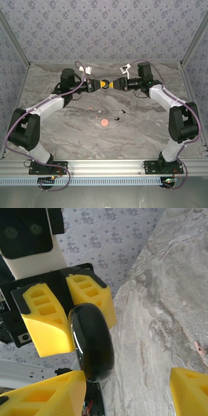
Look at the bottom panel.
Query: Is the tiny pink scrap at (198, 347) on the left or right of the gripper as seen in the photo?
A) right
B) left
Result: A)
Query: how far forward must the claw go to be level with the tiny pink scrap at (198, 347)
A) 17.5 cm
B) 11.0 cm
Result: A)
